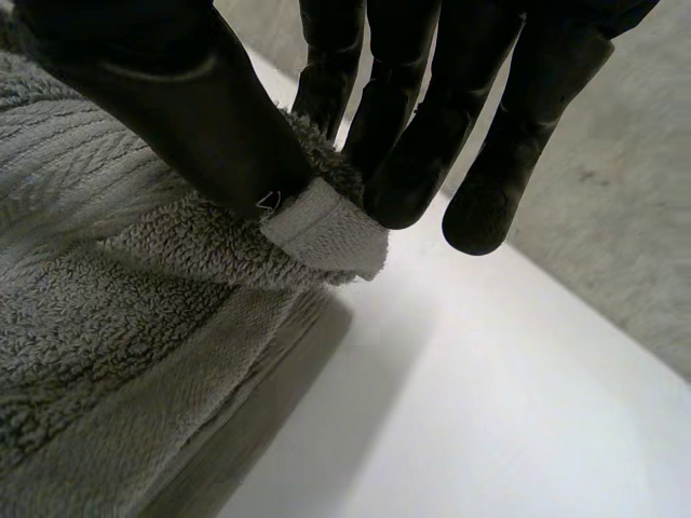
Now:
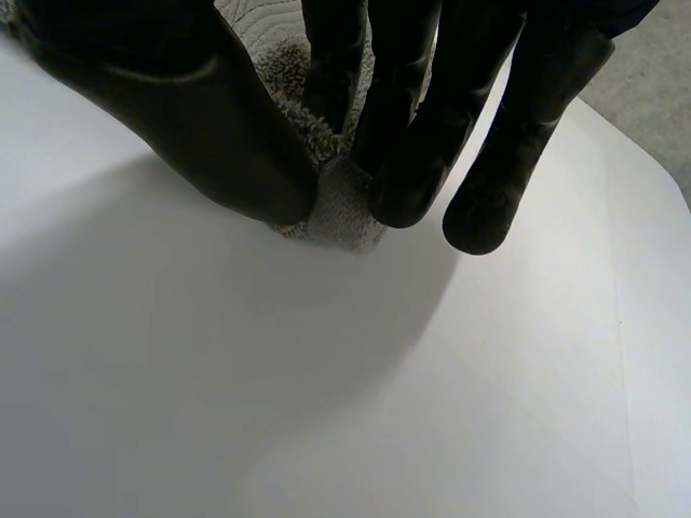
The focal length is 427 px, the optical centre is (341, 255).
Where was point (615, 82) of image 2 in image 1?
[622, 287]
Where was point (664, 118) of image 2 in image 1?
[685, 331]
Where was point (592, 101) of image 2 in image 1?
[597, 305]
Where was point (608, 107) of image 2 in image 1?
[616, 312]
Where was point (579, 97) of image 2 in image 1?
[581, 299]
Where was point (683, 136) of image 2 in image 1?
out of view
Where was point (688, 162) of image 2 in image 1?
out of view
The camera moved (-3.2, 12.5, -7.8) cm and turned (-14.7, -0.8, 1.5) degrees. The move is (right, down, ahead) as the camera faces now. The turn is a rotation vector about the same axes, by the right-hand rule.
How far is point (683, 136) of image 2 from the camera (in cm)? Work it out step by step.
Same point in image 1: out of view, so can't triangulate
Depth ≈ 51.8 cm
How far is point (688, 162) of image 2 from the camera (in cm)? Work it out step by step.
Same point in image 1: out of view, so can't triangulate
Depth ≈ 52.6 cm
